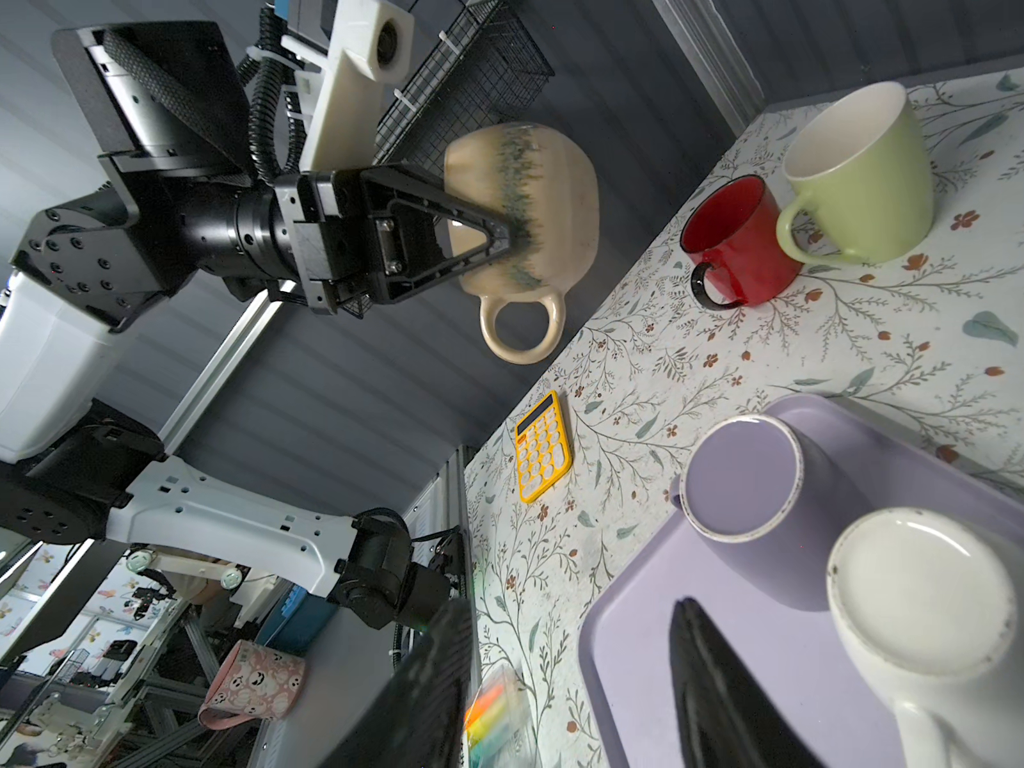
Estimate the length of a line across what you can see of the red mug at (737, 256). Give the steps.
True size ≈ 11.8 cm
Edges: (711, 194), (759, 305)
Size in the image = sqrt((759 - 711)^2 + (305 - 194)^2) = 121 px
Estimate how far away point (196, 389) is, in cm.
63.9
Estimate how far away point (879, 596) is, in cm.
15.2
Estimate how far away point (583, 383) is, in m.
0.600
